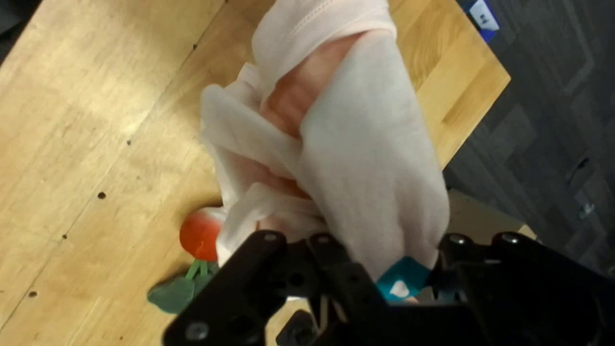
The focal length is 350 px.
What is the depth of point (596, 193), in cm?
239.6
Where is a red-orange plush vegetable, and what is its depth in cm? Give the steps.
Position in the image: (199, 231)
Edges: (196, 259), (203, 209)
Apparent size = sqrt((203 - 196)^2 + (259 - 209)^2) = 50 px
Real size: about 6.8 cm
Distance = focal length * real size / apparent size = 350 * 6.8 / 50 = 47.6 cm
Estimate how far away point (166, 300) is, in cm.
51.4
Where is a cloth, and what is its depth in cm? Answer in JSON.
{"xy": [366, 195], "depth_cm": 13.6}
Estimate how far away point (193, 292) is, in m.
0.52
